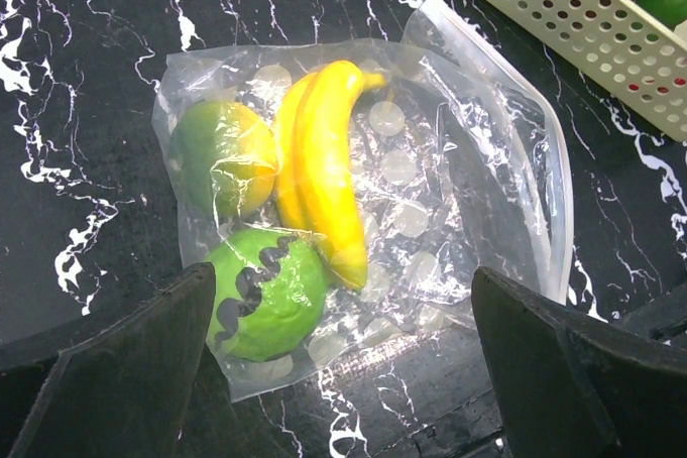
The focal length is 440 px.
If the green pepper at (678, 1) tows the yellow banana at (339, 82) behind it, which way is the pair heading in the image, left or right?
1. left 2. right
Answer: 2
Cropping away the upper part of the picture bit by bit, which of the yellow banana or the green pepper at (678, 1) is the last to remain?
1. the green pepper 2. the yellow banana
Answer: 2
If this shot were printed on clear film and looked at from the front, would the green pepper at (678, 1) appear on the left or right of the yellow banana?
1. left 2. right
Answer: 2
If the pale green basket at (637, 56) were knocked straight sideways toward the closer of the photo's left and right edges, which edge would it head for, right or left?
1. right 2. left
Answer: 1
